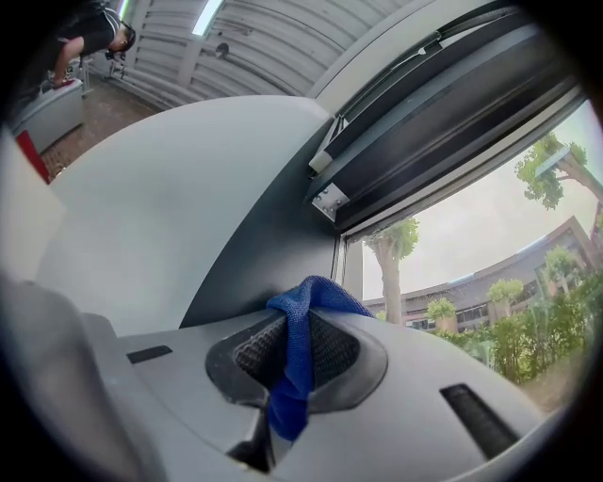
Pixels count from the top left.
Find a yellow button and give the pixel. I don't see the yellow button anywhere in the frame.
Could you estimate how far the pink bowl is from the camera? This photo doesn't show any pink bowl.
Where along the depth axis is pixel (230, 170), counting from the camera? 18.9 centimetres
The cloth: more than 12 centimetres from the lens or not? No
